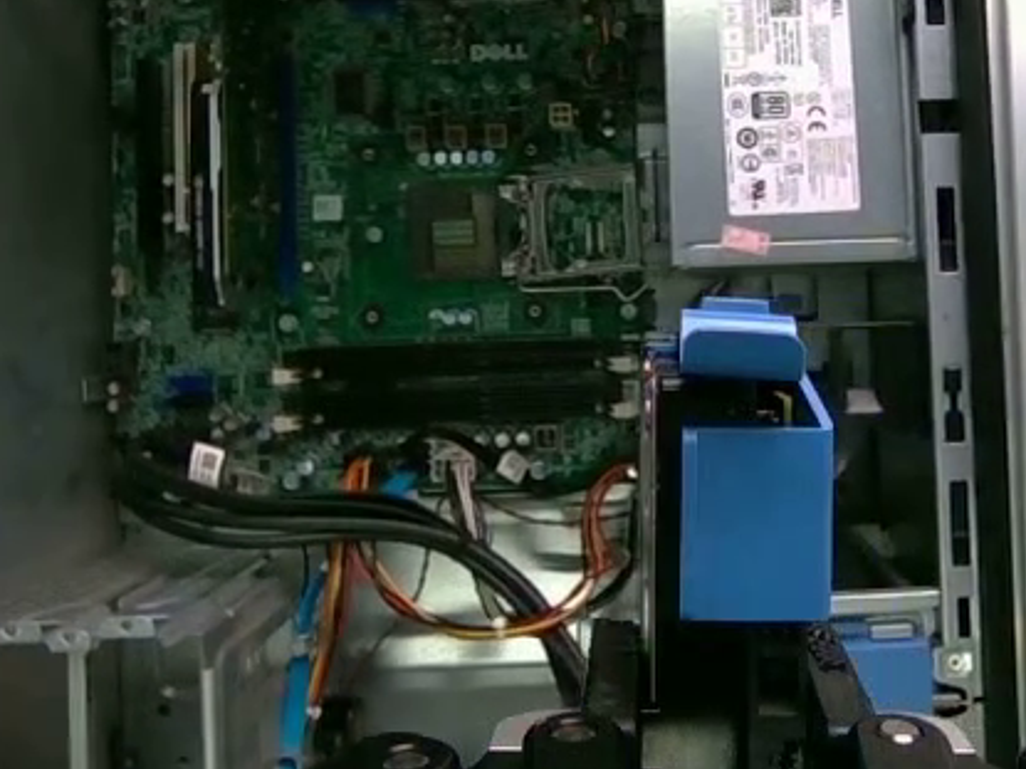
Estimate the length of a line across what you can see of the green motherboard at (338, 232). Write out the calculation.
Actual size ~ 24.2 cm
Endpoints: (115, 231), (642, 235)
Size in pixels = sqrt((642 - 115)**2 + (235 - 231)**2) = 527 px
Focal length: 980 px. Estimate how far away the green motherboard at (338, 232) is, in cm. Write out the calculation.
Depth = focal length * actual size / size in pixels = 980 * 24.2 / 527 = 45.0 cm
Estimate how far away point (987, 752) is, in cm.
30.0
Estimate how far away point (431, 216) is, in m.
0.450
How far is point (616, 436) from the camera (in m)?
0.450
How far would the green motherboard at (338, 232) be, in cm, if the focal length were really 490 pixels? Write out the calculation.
Depth = focal length * actual size / size in pixels = 490 * 24.2 / 527 = 22.5 cm
